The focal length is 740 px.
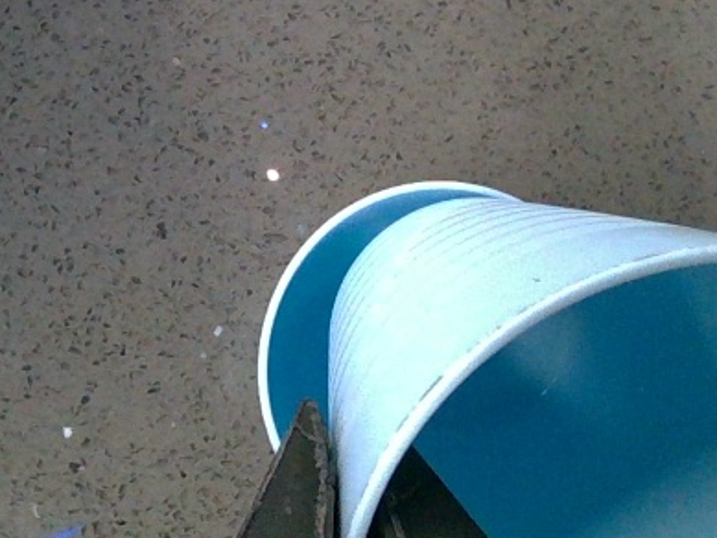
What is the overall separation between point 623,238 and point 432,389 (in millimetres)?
27

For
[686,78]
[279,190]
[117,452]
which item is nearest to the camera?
[117,452]

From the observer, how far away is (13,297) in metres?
0.20

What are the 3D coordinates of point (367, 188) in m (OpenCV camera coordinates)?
(0.002, -0.025, 0.235)

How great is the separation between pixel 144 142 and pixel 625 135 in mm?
162

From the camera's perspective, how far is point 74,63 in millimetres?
217

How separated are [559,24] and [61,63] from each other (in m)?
0.17

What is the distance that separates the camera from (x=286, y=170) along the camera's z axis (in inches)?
9.00

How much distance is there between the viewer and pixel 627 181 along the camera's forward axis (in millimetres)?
259

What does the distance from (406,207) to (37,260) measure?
4.40 inches

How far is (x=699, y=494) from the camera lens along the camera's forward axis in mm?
136

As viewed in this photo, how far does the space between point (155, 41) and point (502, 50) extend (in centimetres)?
11.6

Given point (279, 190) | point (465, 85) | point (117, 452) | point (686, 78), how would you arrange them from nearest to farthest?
point (117, 452) → point (279, 190) → point (465, 85) → point (686, 78)

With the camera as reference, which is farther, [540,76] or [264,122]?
[540,76]

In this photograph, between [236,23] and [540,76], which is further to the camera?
[540,76]

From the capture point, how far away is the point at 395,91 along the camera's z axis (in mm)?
241

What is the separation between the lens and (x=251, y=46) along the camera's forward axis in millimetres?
231

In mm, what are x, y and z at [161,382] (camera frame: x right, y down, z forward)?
(-58, 33, 211)

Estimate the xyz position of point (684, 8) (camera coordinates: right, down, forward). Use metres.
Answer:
(0.117, -0.094, 0.275)

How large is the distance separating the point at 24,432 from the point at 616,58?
9.03 inches

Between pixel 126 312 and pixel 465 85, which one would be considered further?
pixel 465 85

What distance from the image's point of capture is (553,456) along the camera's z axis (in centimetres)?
15.6

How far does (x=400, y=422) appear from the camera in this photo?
7.2 cm
